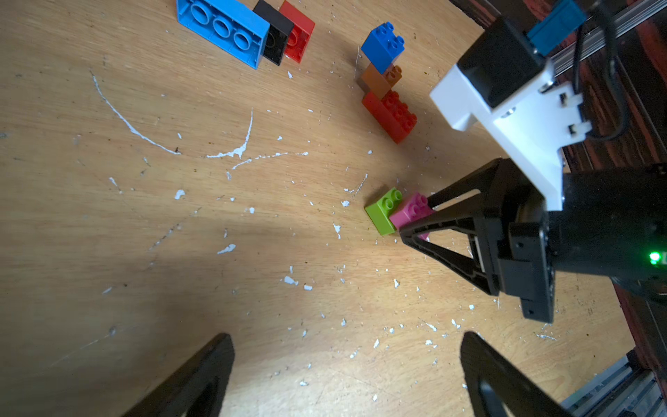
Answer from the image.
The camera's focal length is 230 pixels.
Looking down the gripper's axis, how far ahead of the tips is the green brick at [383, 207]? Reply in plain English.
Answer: The green brick at [383, 207] is 13.0cm ahead.
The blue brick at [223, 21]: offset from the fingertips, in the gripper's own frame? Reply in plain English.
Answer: You'd move 9.2cm to the left, 13.0cm up and 16.4cm forward.
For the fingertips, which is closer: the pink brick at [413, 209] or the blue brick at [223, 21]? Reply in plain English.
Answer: The pink brick sits closer.
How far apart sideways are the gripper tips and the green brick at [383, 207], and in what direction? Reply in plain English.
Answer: Around 3.9cm to the right.
